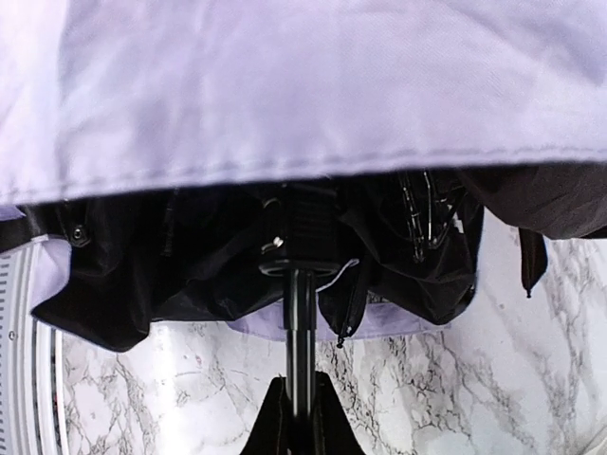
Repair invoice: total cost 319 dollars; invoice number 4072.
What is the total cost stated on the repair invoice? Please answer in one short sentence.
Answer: The total cost stated is 319 dollars.
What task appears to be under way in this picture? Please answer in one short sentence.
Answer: An umbrella appears to be being handled, possibly to open or close it.
Is the thin black shaft at (300, 322) at less than 0.04 meters from the camera? Yes or no?
Answer: No.
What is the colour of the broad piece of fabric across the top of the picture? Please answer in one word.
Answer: Lavender
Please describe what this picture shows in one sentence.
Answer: The picture shows a close view of what appears to be a partly folded umbrella, with lavender fabric, a dark underside and a black central shaft, above a white marbled surface.
